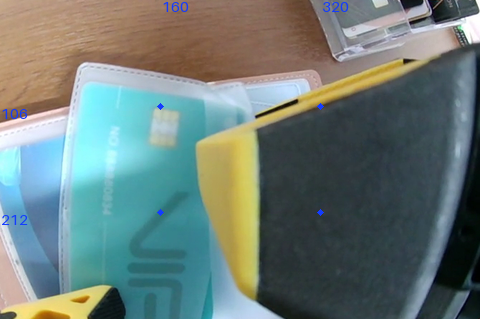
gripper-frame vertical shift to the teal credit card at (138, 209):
24 mm up
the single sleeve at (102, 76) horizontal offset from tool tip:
38 mm to the left
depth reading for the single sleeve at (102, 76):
93 mm
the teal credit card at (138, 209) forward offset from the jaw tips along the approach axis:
17 mm
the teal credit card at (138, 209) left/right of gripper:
left
